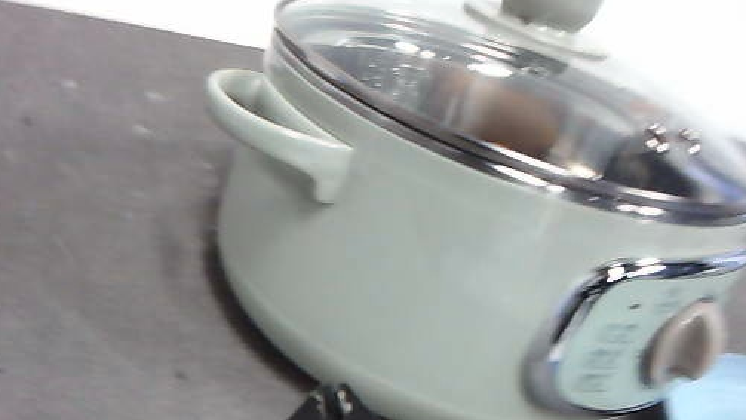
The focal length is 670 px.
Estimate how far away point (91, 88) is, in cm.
53.9
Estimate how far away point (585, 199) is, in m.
0.228
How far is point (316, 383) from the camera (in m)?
0.318
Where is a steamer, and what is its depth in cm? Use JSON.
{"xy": [441, 287], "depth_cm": 24.8}
